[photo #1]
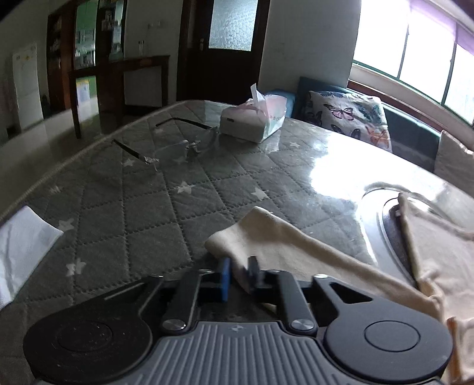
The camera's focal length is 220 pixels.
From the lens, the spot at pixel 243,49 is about 1798 mm away.
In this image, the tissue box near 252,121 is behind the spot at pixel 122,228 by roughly 154 mm.
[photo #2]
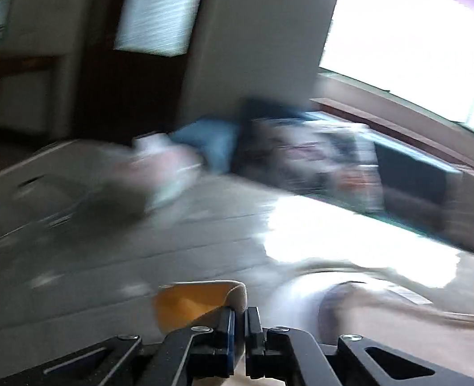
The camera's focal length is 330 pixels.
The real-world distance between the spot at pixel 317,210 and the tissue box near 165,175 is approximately 289 mm.
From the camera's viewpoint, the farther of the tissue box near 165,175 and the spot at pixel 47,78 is the spot at pixel 47,78.
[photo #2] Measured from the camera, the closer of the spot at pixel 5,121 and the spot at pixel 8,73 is the spot at pixel 8,73.
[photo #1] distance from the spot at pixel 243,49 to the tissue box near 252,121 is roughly 2050 mm
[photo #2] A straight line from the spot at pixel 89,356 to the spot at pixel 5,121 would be 2839 mm long.
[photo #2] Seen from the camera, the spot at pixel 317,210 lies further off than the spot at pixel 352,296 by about 235 mm.
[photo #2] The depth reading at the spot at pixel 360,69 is 2455 mm.
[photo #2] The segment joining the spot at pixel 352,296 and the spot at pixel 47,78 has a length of 2432 mm.
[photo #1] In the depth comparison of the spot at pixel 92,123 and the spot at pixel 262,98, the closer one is the spot at pixel 262,98.
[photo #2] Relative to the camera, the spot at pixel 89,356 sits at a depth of 75 mm.
